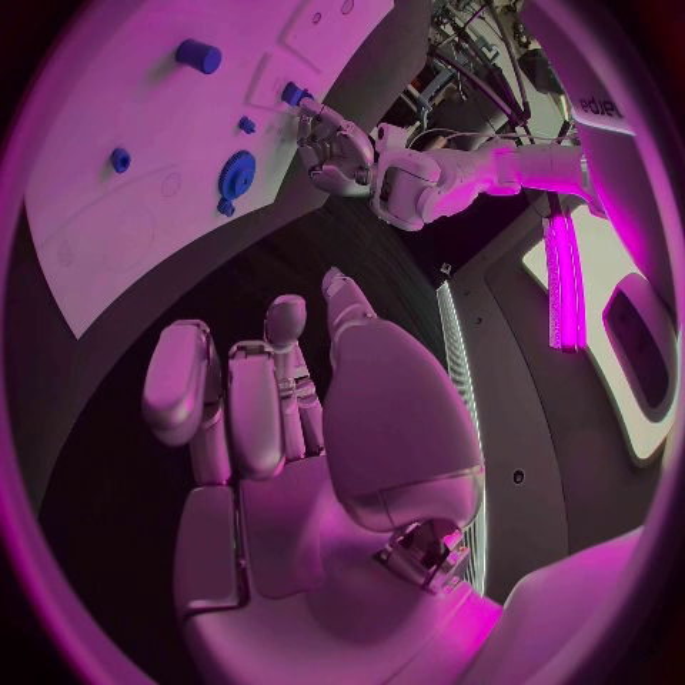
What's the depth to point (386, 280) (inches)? 70
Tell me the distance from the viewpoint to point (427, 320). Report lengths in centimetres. 210
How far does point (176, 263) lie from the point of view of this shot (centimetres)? 21
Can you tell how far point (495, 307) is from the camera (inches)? 65
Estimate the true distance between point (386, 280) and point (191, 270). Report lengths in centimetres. 173
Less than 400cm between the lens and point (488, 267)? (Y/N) Y
